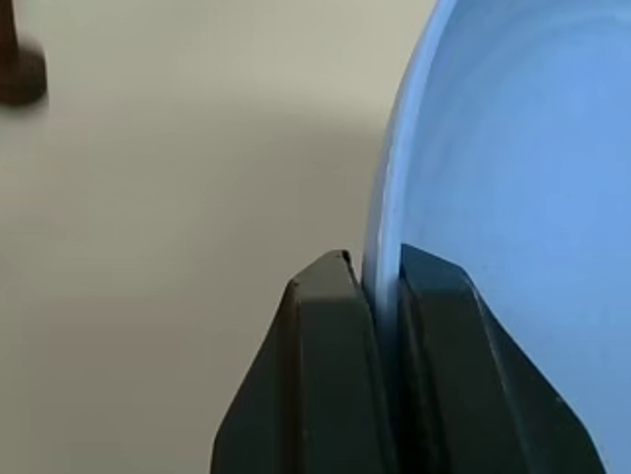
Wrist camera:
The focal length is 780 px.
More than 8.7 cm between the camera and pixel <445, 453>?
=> no
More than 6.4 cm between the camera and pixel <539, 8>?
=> yes
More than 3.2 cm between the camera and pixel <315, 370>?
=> yes
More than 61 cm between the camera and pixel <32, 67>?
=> no
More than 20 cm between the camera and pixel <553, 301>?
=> no
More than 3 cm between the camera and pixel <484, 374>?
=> yes
